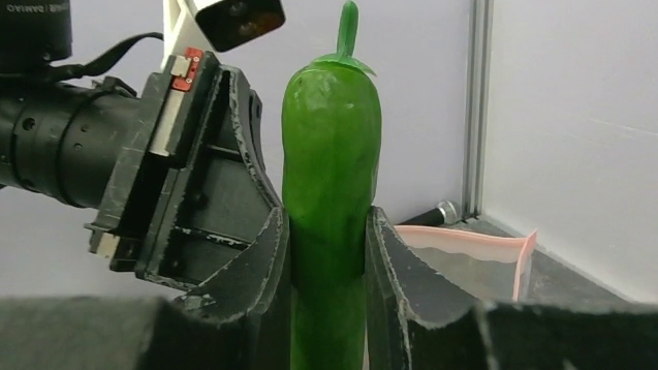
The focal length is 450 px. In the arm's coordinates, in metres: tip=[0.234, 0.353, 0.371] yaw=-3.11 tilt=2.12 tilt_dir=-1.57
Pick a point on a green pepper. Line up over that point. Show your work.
Green pepper: pixel (330, 133)
Where the gripper would land: (331, 216)
Offset right in the image: about 0.001 m
Offset up in the image: about -0.019 m (measured parallel to the ground, though from here the point appears above the landing spot)
Image right, in the arm's axes = (cos(yaw), sin(yaw)) = (cos(-3.11), sin(-3.11)) = (-1.000, -0.032)
Image up, in the arm's axes = (-sin(yaw), cos(yaw)) = (0.032, -1.000)
Move = offset right * image right + offset up * image up = 0.001 * (-1.000, -0.032) + (-0.019) * (0.032, -1.000) = (-0.002, 0.019) m
Target = tip + move = (0.234, 0.353) + (-0.002, 0.019) = (0.232, 0.372) m
Distance to move = sqrt((-0.002)^2 + 0.019^2) = 0.019 m
Lined up already (within 0.02 m)? 0.019 < 0.02, so yes
